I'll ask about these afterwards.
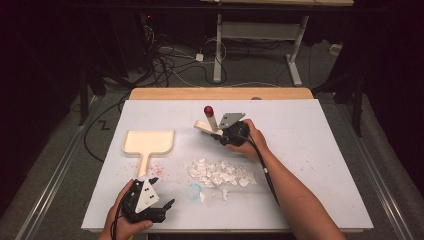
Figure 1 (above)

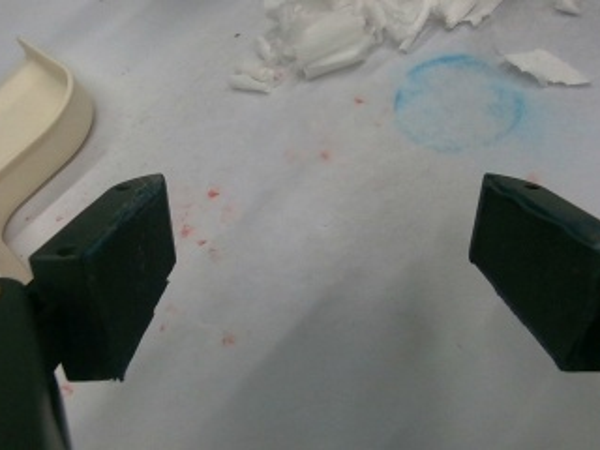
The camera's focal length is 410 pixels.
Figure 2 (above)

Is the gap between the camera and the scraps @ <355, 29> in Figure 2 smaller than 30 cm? yes
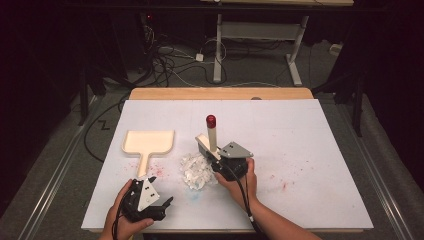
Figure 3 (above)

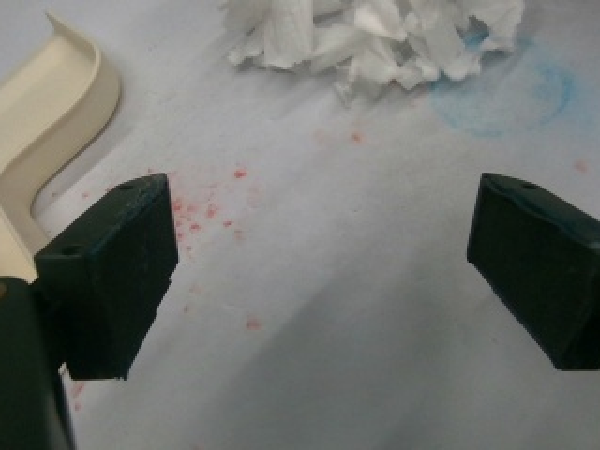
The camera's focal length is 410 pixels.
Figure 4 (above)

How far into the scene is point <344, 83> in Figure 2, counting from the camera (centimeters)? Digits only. 17
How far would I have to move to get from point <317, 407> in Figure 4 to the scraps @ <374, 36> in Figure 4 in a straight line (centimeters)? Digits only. 14
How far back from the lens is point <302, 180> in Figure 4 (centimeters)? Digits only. 15
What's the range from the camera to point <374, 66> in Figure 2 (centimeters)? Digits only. 17
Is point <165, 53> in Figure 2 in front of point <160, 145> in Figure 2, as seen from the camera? no
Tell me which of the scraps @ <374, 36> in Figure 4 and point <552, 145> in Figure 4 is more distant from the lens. scraps @ <374, 36> in Figure 4
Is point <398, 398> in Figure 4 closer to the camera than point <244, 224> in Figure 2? yes
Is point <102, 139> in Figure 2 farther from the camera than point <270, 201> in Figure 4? yes
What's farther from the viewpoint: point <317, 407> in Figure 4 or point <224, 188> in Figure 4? point <224, 188> in Figure 4
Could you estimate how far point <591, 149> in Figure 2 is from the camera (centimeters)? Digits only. 13
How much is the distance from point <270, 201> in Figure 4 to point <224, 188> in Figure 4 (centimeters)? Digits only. 2
